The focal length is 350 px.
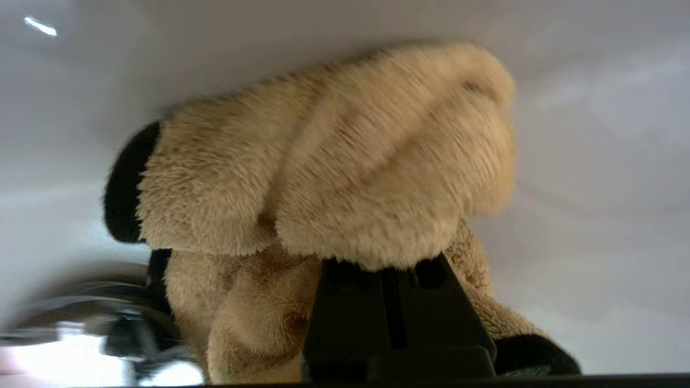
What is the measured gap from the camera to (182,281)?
127mm

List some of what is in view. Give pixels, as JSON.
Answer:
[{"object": "mustard-yellow towel", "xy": [333, 162]}]

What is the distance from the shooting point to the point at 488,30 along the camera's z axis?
11.5cm

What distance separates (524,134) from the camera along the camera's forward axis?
134mm

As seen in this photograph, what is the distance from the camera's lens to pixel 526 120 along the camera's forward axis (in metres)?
0.132

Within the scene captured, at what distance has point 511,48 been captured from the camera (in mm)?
119

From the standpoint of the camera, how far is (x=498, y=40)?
117 mm
